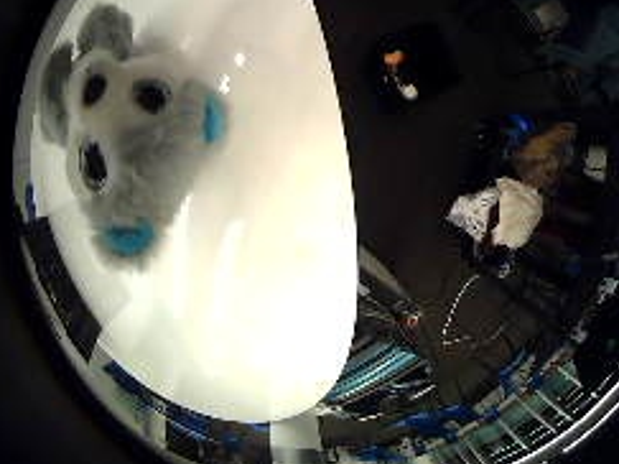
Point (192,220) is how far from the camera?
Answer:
12 cm
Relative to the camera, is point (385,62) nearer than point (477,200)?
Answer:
yep
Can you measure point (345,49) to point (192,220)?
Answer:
94 cm
